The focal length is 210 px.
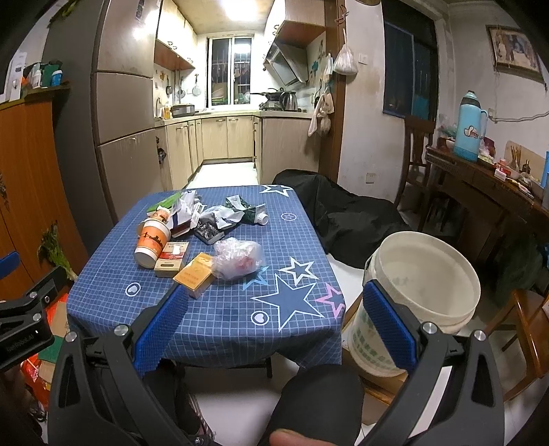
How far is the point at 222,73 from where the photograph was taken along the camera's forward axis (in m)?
2.78

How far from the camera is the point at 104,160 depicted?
654 millimetres

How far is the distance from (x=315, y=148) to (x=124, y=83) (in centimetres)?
151.8

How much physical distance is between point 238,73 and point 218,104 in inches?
26.05

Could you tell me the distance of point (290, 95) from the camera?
67.96 inches

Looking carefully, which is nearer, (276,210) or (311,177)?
(276,210)

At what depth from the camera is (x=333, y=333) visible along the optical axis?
0.967 feet

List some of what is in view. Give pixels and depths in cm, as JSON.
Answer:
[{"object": "white bucket", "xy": [422, 292], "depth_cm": 41.9}]

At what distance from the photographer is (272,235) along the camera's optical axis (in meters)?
0.49

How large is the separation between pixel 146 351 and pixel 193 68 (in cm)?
372.2

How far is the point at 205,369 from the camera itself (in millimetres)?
623

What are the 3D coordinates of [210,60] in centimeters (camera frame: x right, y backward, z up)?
(-111.5, -257.3, 278.7)

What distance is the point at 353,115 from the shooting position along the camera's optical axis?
1319 mm

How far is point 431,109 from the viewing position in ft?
4.75

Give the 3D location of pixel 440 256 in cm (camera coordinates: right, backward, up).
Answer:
(37.4, -37.2, -6.8)

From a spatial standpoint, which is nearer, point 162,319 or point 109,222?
point 162,319

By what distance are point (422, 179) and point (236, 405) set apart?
2.07 m

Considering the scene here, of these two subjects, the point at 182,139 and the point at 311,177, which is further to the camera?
the point at 182,139
